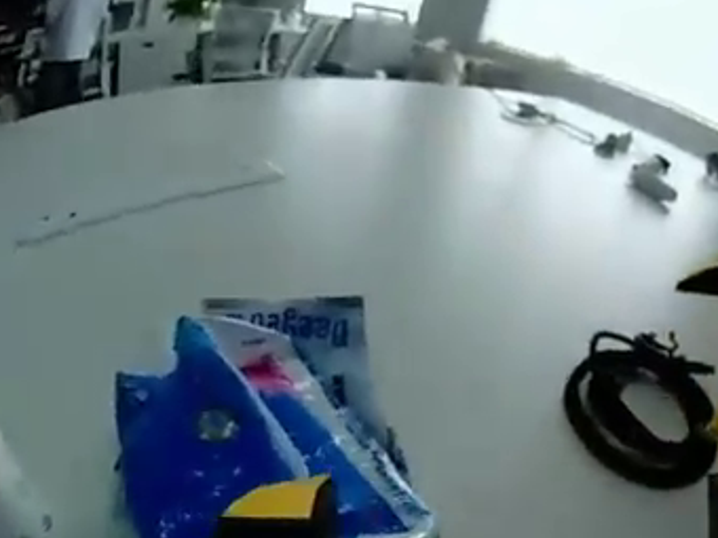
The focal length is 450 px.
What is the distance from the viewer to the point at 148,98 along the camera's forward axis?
2.575ft

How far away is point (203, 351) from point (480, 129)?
76.0 cm

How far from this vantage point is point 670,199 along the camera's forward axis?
0.622 m

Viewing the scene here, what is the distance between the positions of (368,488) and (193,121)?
0.636m

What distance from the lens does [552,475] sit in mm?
193

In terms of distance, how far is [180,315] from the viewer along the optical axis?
0.908 ft

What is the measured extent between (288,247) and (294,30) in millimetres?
3123

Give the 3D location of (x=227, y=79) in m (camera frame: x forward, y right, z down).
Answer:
(2.863, -1.007, -1.286)

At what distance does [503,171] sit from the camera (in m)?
0.598

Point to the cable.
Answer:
(643,401)

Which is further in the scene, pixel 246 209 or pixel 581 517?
pixel 246 209

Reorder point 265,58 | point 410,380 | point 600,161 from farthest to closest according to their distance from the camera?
point 265,58, point 600,161, point 410,380

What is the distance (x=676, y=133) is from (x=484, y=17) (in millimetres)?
1413

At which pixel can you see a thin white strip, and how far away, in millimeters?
(150, 197), 415 millimeters

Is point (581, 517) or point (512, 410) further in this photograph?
point (512, 410)

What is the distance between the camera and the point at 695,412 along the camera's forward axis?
21.5 centimetres

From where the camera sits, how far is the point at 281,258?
0.344m

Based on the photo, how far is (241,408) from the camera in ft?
0.578

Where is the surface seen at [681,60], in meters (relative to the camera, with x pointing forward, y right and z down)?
(1.610, 1.479, -1.090)
